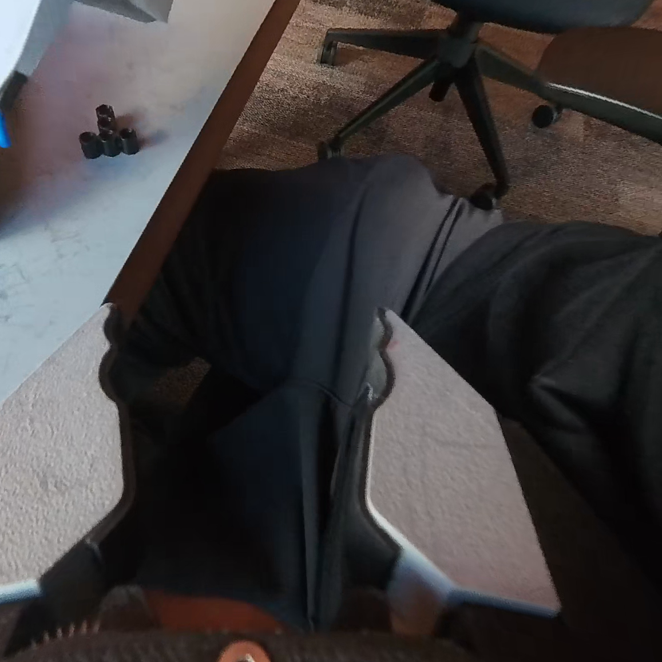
The point at x=336, y=185 or the office chair at pixel x=473, y=39: which one is farther away from the camera?
Options: the point at x=336, y=185 | the office chair at pixel x=473, y=39
the office chair at pixel x=473, y=39
How far off is the point at x=356, y=83 from the office chair at pixel x=473, y=39?
Options: 36.4 cm | 73.7 cm | 18.0 cm | 149.1 cm
36.4 cm
Tell me whether the point at x=341, y=292 is closer to the camera than the point at x=356, y=83.
Options: Yes | No
Yes
Estimate the distance from the camera to the point at x=507, y=126.
Options: 254.8 cm | 136.8 cm | 73.4 cm | 474.7 cm
136.8 cm
The point at x=658, y=248 or the point at x=516, y=214: which one is nearer the camera?
Options: the point at x=516, y=214 | the point at x=658, y=248
the point at x=658, y=248
Compute the depth of the point at x=508, y=288 in camera coordinates.
Options: 14.9 cm | 24.4 cm
24.4 cm
Could you tell me how far apart the point at x=508, y=288 and the point at x=341, y=292 really are?
Options: 2.7 cm | 9.8 cm | 5.2 cm
9.8 cm
